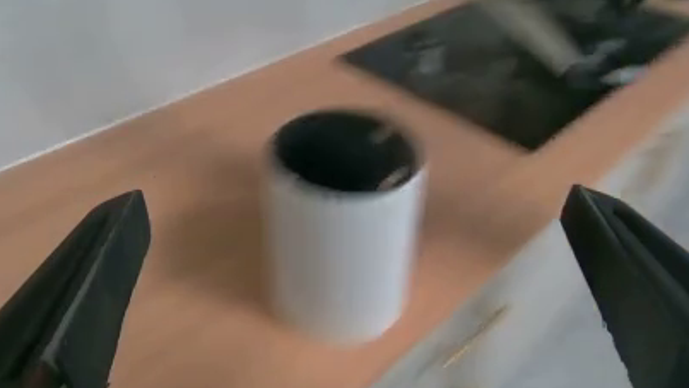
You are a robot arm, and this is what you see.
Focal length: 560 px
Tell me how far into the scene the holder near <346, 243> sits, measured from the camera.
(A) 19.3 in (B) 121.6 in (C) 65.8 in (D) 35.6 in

A

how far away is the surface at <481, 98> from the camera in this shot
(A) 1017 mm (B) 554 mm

A

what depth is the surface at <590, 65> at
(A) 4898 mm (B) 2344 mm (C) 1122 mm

C

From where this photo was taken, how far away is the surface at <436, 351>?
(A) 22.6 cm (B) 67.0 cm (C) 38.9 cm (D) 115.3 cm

B

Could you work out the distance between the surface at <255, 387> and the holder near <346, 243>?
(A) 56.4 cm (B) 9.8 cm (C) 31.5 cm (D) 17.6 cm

D

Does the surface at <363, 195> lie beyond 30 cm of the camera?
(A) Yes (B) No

A

